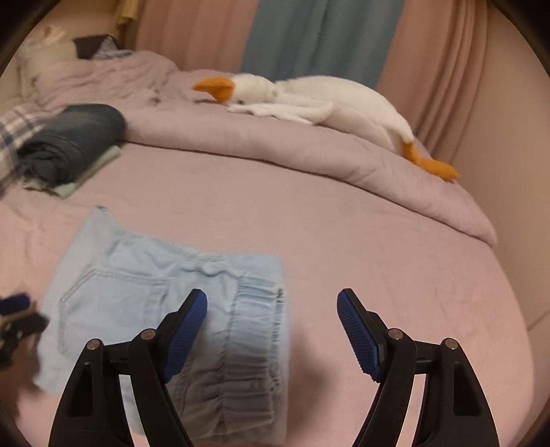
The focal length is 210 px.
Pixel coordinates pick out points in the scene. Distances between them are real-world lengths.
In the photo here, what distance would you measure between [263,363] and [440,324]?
26.3 centimetres

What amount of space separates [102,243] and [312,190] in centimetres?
33.9

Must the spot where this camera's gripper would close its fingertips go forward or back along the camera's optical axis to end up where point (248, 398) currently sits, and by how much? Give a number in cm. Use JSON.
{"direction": "back", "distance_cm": 2.1}

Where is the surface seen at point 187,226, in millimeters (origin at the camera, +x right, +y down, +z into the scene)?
(-110, -10, 253)

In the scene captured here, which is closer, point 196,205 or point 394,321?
point 394,321

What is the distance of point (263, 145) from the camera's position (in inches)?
15.33

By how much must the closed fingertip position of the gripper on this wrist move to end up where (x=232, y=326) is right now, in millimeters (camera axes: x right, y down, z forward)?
(-31, 30, 12)

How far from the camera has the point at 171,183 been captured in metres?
0.310

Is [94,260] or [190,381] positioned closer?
[190,381]

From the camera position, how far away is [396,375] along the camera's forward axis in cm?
5.0

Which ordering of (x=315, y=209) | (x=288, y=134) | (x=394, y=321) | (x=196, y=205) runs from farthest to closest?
(x=288, y=134)
(x=315, y=209)
(x=196, y=205)
(x=394, y=321)

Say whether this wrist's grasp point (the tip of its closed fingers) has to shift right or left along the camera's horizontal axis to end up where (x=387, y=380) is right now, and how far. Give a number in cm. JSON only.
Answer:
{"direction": "right", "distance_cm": 3.6}

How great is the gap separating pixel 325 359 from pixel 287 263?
0.118 m

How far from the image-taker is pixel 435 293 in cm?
25.5

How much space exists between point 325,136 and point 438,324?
424 mm

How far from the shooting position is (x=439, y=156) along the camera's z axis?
3.437 ft

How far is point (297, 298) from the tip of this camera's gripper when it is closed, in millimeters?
92

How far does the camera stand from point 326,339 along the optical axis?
0.601 feet

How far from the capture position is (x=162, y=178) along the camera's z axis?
31.6 cm

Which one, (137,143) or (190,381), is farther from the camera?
(137,143)

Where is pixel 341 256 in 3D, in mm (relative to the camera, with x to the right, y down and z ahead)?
(89, 29, 273)

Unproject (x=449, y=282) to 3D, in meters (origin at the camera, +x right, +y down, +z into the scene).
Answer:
(0.320, 0.087, 0.279)

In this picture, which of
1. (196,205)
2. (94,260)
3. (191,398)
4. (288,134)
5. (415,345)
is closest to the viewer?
(415,345)

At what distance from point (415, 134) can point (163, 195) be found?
55.56 inches

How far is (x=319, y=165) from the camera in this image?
1.330ft

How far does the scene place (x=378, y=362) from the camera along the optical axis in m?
0.062

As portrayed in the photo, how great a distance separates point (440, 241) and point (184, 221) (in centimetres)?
50.8
